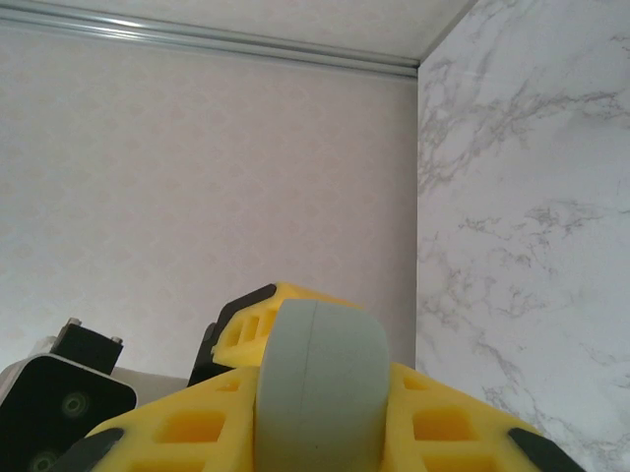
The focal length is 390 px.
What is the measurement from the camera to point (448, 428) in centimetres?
6.7

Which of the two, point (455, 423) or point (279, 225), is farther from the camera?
point (279, 225)

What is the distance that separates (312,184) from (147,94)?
0.343m

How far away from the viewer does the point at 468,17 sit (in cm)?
59.0

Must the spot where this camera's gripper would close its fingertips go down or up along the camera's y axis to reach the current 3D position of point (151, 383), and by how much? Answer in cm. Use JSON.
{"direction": "down", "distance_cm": 2.6}

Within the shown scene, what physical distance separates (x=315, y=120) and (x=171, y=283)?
0.413 metres

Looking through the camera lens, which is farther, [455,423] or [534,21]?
[534,21]

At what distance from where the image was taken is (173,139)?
705 millimetres

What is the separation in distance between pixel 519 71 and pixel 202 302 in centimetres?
59.2

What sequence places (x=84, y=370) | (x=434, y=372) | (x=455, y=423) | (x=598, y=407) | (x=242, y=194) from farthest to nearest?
(x=242, y=194) → (x=434, y=372) → (x=598, y=407) → (x=84, y=370) → (x=455, y=423)

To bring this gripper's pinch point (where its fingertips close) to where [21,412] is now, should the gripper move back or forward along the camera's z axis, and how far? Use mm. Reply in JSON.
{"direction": "forward", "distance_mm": 24}

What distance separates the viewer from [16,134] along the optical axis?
0.648 m

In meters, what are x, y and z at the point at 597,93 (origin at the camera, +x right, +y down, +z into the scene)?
(0.266, -0.137, 0.364)

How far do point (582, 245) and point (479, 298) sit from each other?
176mm

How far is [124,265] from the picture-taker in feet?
2.180

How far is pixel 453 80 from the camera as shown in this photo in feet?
2.045

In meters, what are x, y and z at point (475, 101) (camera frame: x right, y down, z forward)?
(0.232, -0.199, 0.558)

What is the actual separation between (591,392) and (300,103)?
2.124 ft

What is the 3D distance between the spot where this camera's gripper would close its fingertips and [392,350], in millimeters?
711

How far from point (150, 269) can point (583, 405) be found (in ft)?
2.070

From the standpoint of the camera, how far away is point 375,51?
77.2 centimetres

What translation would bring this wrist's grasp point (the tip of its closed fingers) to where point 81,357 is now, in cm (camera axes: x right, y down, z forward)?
(-8.8, 0.9, 5.1)

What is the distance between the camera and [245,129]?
0.737m

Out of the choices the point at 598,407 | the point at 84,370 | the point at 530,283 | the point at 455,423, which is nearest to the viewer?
the point at 455,423

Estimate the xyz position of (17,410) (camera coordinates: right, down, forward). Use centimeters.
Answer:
(-9.0, 5.2, 11.7)

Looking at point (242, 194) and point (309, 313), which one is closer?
point (309, 313)

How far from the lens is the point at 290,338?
0.249 feet
